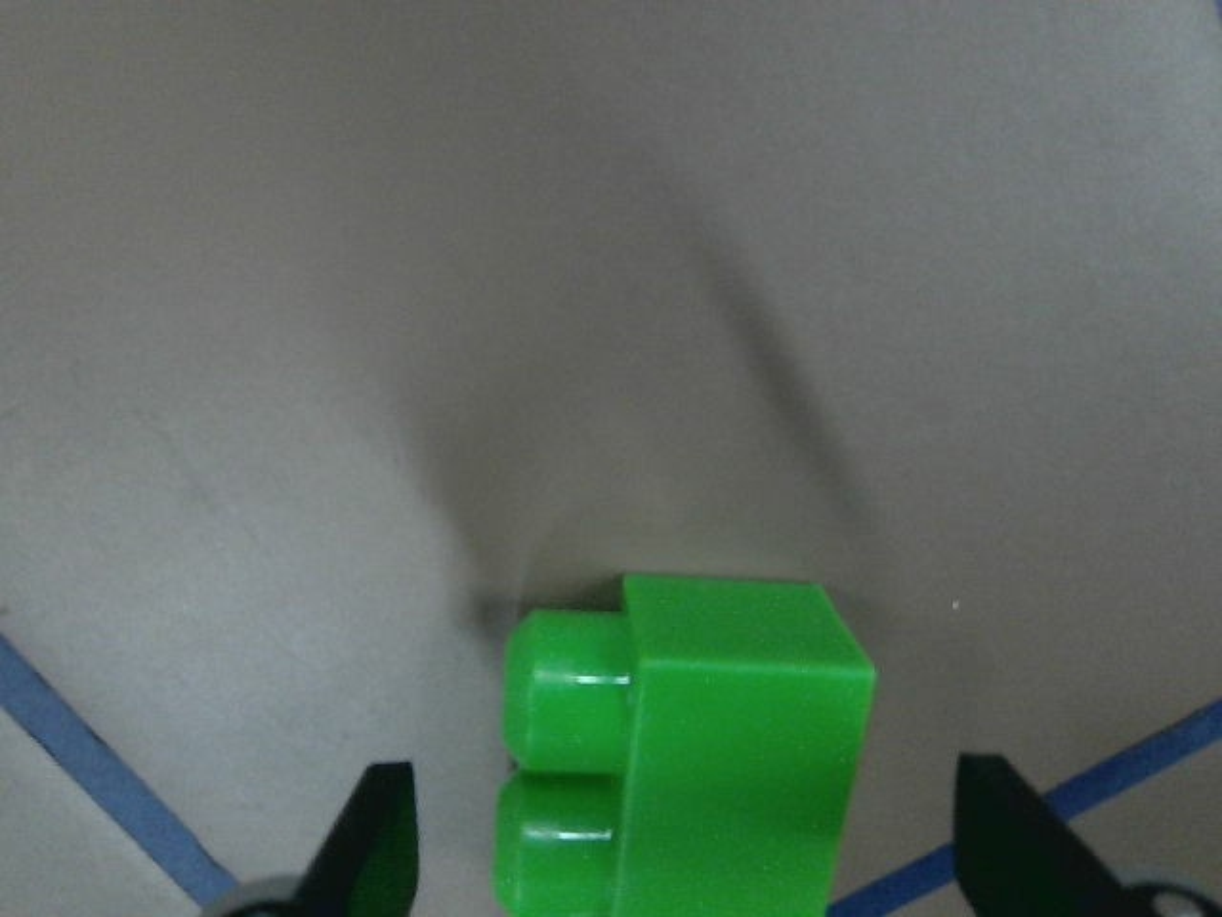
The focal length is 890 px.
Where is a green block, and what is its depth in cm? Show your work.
Pixel: (684, 730)
Opposite edges: (506, 741), (857, 761)
Apparent size = √((857 - 506)² + (761 - 741)²) = 352 px
True size ≈ 5.6 cm
Depth = focal length × true size / apparent size = 890 × 5.6 / 352 = 14.2 cm
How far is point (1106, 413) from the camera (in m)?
0.16
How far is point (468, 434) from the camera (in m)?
0.15
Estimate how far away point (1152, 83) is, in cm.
14.3
